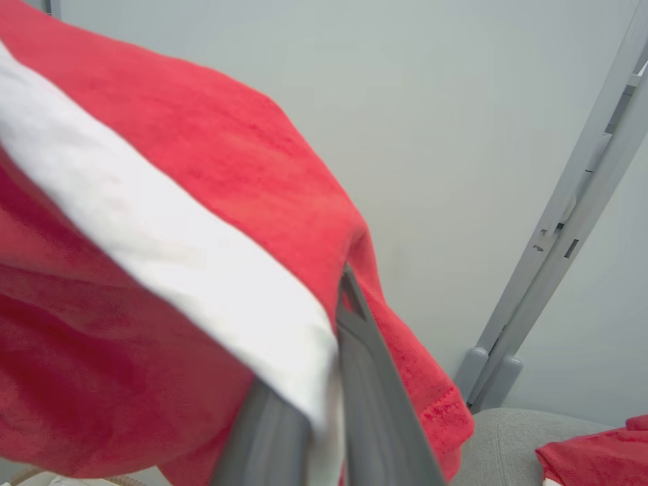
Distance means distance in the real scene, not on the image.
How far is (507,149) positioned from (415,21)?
0.798ft

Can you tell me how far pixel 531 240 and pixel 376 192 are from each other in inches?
11.01

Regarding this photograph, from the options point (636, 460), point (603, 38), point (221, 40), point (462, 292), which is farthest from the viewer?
point (462, 292)

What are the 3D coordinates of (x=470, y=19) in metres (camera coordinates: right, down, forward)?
(0.211, -0.323, 0.473)

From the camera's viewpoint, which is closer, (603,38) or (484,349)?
(603,38)

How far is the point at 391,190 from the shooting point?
60.0 cm

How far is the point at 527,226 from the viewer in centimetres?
57.5

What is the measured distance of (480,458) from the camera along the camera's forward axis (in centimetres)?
38.0

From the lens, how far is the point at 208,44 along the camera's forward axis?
56.2 cm

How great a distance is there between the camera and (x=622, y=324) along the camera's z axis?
0.595 m

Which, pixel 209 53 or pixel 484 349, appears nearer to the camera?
pixel 209 53

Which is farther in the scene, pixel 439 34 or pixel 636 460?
pixel 439 34

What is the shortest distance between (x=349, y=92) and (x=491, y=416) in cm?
51.9

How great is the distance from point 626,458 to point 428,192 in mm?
422

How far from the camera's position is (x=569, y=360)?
643 mm

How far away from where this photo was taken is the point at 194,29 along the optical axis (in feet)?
1.823

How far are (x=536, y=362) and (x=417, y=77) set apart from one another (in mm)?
584

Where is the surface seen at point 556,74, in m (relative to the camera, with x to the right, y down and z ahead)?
(0.338, -0.245, 0.480)

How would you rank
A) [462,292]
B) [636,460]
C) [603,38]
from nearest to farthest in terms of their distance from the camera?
[636,460] < [603,38] < [462,292]

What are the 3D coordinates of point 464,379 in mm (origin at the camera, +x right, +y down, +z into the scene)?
(291, 282, 693)

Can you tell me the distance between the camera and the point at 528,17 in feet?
1.501

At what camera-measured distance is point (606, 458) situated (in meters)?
0.280

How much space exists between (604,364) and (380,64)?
2.262ft
